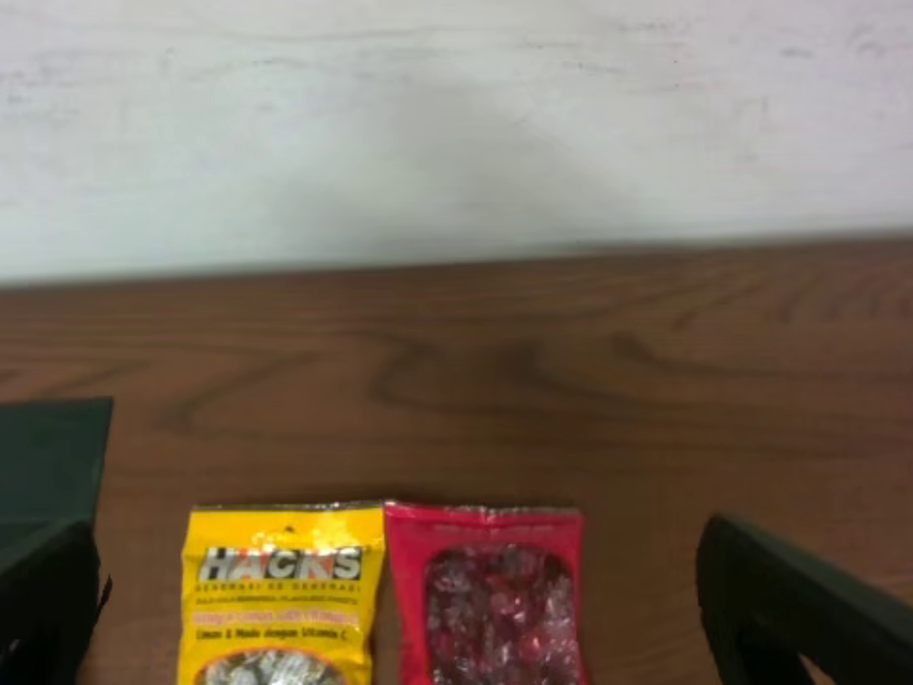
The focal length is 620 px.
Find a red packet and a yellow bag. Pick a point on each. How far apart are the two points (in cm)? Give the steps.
Red packet: at (484, 562), depth ≈ 32.7 cm
Yellow bag: at (282, 562), depth ≈ 33.5 cm
Offset across the image ≈ 10.8 cm
Depth offset = 33.5 - 32.7 = 0.8 cm
Distance = sqrt(offset across the image^2 + depth offset^2) = sqrt(10.8^2 + 0.8^2) = 10.8 cm
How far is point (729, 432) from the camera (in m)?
0.386
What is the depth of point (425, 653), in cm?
30.6
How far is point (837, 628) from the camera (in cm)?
6.5
